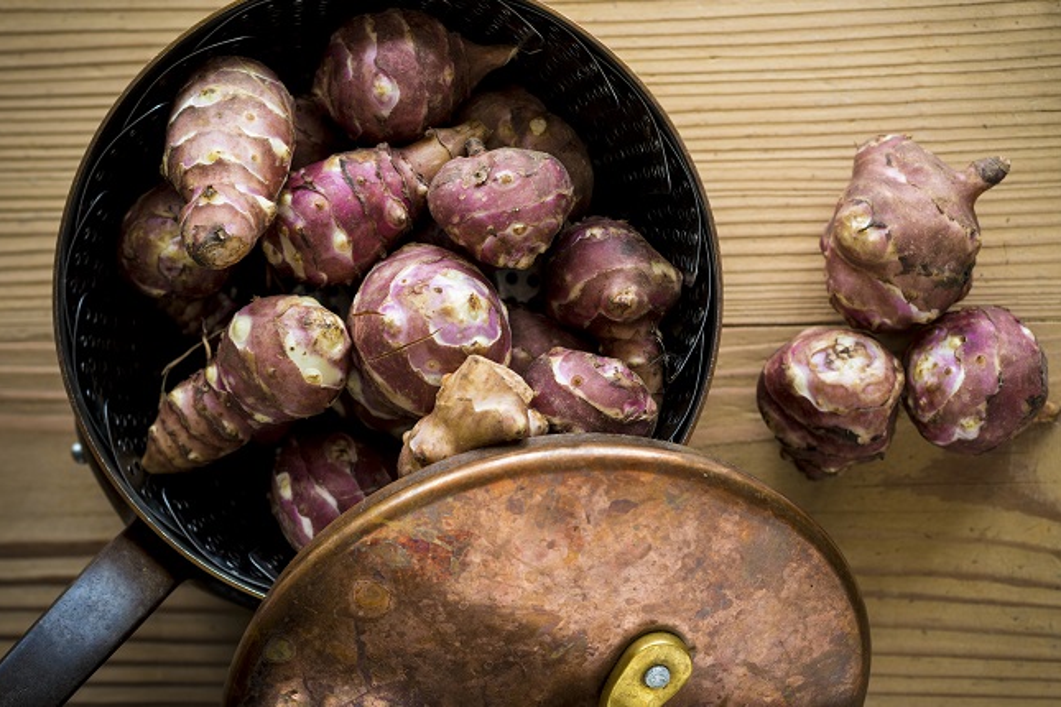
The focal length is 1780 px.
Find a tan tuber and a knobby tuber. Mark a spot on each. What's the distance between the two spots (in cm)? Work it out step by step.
Tan tuber: at (472, 415), depth ≈ 52.7 cm
Knobby tuber: at (356, 206), depth ≈ 59.0 cm
Offset across the image ≈ 7.9 cm
Depth offset = 59.0 − 52.7 = 6.3 cm
Total distance = √(offset across the image² + depth offset²) = √(7.9² + 6.3²) = 10.1 cm
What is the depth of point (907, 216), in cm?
62.6
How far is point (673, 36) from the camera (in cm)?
68.3
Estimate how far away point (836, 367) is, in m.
0.626
